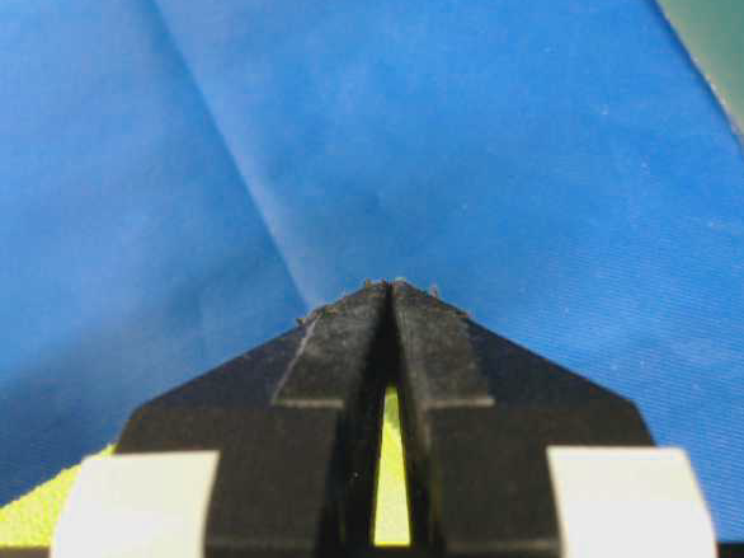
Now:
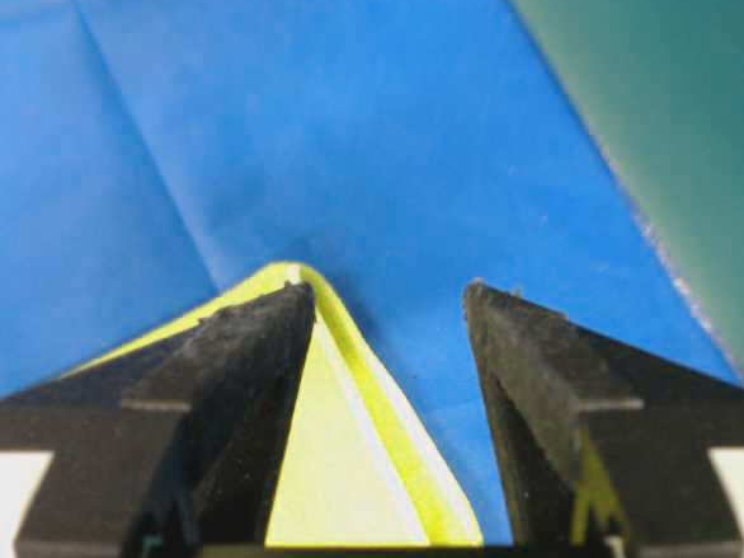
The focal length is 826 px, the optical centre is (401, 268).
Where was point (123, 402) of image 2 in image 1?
on the gripper
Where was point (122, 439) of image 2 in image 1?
on the gripper
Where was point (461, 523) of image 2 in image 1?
hidden
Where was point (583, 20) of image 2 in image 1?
out of view
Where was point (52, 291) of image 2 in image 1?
[31, 248]
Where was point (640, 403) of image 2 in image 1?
on the gripper
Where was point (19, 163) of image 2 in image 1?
out of view
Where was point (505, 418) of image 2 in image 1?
on the gripper
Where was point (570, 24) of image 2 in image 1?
out of view
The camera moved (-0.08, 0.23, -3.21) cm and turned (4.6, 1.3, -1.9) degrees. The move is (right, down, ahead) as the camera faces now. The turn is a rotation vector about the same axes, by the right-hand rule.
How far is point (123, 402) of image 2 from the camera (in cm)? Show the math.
In image 1: it moves with the camera, so can't triangulate
Depth ≈ 8.6 cm
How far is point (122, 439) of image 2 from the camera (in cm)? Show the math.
In image 1: it moves with the camera, so can't triangulate
Depth ≈ 7.8 cm
